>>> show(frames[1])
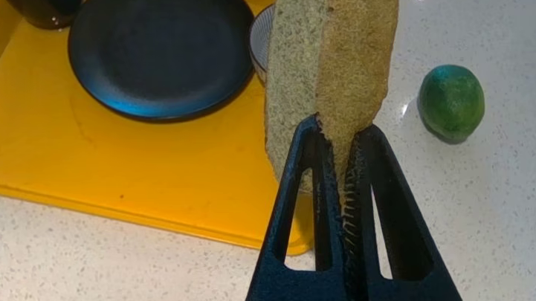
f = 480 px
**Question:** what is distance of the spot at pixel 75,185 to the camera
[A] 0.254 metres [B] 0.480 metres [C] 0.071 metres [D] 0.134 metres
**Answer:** [B]

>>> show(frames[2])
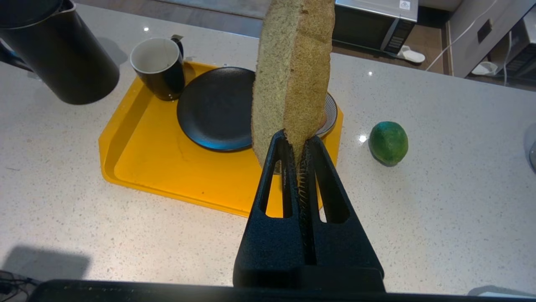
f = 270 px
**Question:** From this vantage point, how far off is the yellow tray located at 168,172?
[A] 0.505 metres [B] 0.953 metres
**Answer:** [A]

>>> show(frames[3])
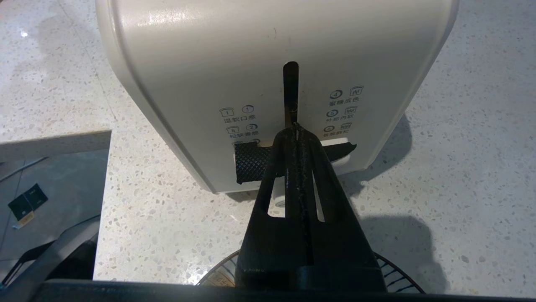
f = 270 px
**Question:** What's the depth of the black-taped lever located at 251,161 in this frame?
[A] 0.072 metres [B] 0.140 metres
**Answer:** [B]

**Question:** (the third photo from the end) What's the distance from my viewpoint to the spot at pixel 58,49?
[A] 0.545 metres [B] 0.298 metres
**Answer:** [A]

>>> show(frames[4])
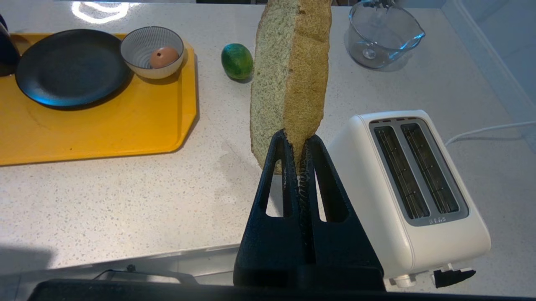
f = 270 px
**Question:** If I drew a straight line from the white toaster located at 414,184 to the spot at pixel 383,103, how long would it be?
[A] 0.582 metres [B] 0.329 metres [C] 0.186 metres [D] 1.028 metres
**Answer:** [B]

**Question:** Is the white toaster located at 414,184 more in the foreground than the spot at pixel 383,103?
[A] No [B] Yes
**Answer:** [B]

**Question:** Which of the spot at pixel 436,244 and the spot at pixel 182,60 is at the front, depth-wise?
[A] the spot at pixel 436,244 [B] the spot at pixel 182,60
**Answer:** [A]

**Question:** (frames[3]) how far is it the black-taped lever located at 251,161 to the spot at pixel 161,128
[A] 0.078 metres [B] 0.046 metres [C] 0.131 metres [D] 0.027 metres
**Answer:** [B]

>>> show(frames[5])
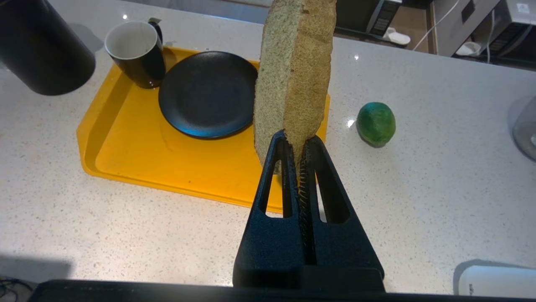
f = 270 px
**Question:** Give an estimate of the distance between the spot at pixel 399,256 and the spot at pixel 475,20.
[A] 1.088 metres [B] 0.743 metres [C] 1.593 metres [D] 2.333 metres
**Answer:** [C]

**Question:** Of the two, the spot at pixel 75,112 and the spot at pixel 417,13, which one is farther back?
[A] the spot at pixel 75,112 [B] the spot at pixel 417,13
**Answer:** [B]

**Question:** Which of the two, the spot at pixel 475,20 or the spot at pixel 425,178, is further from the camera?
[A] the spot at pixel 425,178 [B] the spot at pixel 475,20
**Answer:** [B]

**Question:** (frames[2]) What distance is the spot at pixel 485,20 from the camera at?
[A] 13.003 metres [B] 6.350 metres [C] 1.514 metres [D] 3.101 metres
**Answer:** [C]

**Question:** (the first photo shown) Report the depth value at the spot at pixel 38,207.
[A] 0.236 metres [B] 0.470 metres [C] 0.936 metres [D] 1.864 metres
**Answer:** [B]

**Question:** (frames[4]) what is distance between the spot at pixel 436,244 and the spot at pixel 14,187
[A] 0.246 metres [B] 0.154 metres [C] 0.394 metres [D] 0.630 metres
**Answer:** [D]

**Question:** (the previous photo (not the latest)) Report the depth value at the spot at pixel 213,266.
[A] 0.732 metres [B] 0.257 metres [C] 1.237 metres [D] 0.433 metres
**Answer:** [D]

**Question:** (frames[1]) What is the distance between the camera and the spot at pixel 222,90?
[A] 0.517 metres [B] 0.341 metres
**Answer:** [A]

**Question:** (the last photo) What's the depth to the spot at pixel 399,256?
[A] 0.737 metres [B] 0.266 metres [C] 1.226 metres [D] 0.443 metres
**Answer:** [D]

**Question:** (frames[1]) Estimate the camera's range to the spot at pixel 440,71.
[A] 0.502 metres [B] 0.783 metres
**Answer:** [A]

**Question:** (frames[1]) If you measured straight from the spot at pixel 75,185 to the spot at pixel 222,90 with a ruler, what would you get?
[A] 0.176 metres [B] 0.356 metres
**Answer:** [A]

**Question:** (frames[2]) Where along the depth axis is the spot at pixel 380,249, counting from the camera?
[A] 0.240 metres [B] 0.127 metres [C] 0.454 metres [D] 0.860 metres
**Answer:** [C]

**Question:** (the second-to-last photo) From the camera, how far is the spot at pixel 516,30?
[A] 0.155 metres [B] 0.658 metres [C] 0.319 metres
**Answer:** [B]

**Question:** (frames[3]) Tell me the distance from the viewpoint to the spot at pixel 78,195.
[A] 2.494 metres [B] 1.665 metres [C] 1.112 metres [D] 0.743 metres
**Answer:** [C]

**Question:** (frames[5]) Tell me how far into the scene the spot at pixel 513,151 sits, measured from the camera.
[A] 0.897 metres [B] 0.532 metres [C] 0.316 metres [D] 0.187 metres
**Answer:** [B]

